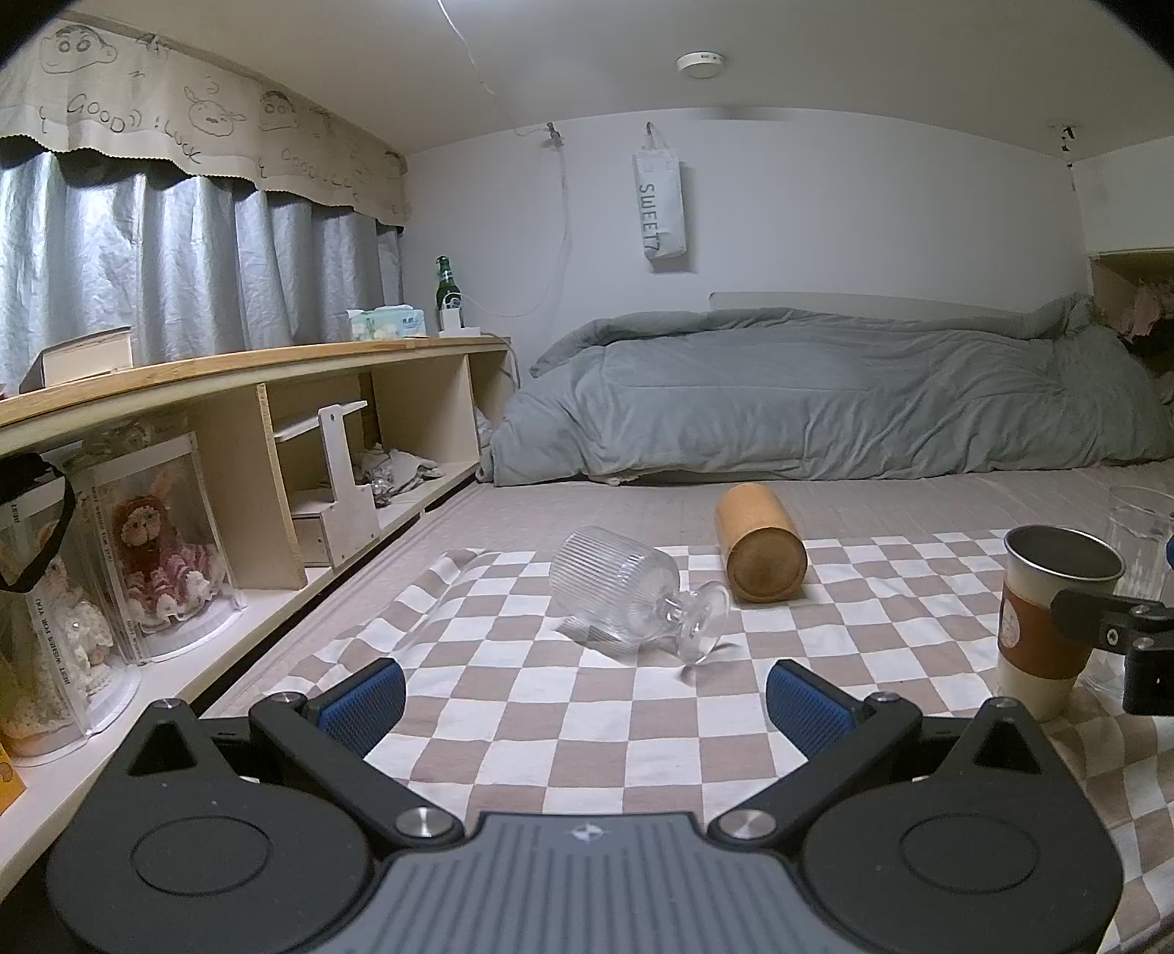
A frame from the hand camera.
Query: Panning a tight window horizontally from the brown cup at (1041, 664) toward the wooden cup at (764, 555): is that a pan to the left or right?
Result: left
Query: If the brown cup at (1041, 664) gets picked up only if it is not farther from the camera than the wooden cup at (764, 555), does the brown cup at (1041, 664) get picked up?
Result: yes
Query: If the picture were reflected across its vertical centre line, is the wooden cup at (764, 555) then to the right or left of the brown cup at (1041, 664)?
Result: right
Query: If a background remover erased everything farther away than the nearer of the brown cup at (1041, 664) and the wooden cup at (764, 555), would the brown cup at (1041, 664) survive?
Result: yes
